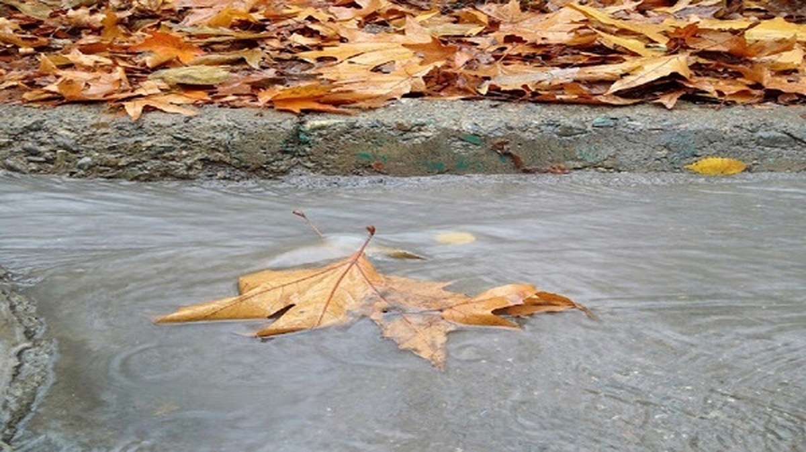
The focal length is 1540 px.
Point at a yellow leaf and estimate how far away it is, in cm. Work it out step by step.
Position in the image: (193, 75)
Edge pixels: (148, 76), (229, 74)
Size in pixels = √((229 − 148)² + (76 − 74)²) = 81 px
Real size ≈ 7.5 cm
Depth = focal length × real size ÷ size in pixels = 1540 × 7.5 ÷ 81 = 142.6 cm
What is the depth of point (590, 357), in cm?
95.4
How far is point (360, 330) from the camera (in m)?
0.984
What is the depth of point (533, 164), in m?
1.320
